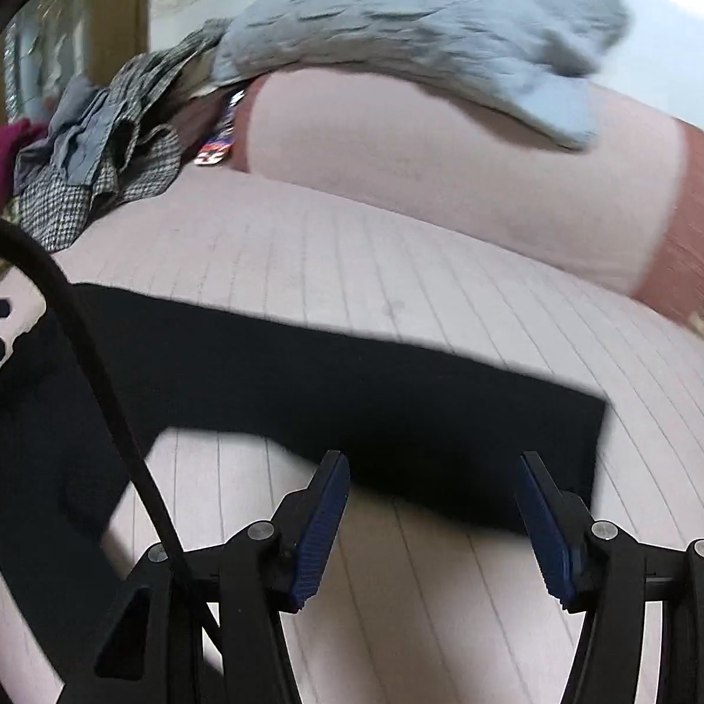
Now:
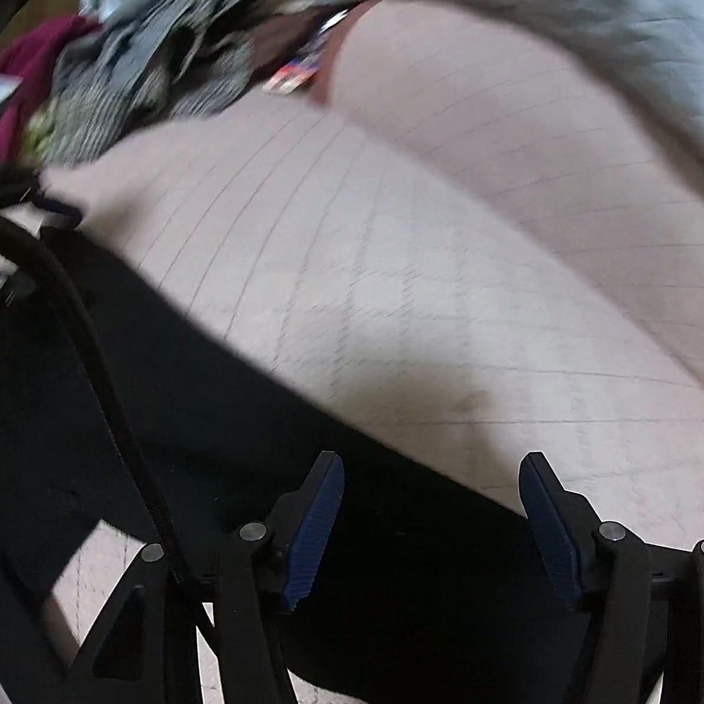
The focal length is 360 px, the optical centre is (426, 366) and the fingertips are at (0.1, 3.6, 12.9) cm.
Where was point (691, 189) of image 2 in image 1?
[514, 143]
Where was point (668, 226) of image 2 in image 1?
[507, 174]
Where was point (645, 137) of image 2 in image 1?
[473, 121]
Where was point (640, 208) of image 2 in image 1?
[483, 169]
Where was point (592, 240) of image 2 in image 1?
[458, 204]
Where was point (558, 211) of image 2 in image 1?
[429, 192]
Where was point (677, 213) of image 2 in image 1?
[510, 162]
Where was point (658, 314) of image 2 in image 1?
[523, 238]
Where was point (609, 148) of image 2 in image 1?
[451, 137]
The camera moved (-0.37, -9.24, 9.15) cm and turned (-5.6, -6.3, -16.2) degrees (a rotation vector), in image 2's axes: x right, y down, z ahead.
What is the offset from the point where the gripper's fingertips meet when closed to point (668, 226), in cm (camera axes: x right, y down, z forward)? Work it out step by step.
Same point in image 1: (507, 174)
Lens distortion: large, but it has little effect on this depth
With the camera's turn undone = (507, 174) rotated by (5.6, 6.3, 16.2) degrees = (617, 157)
Parallax in y = 157 - 226 = -69 px
Pixels from centre = 157 - 366 = -209 px
Depth = (focal length * move down - pixels from centre * move ahead) / parallax = (360 * (-9.24) - (-209) * 9.15) / (-69) = (-3326.4 - (-1912.35)) / (-69) = -1414.05 / (-69) = 20.5 cm
Right of the camera: about 17.7 cm
Down from the camera: about -10.2 cm
From the fingertips = (right, down, depth) - fingertips = (17.7, -10.2, 20.5) - (0.1, 3.6, 12.9) = (17.6, -13.8, 7.6) cm
Is that point where the fingertips would close? no
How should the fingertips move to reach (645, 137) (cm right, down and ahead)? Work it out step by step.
Same point in image 1: (473, 121)
Lens distortion: too large to triangulate
Depth: about 19.1 cm
Right of the camera: about 16.3 cm
Down from the camera: about -17.1 cm
From the fingertips = (right, down, depth) - fingertips = (16.3, -17.1, 19.1) - (0.1, 3.6, 12.9) = (16.2, -20.7, 6.2) cm
Is that point where the fingertips would close? no
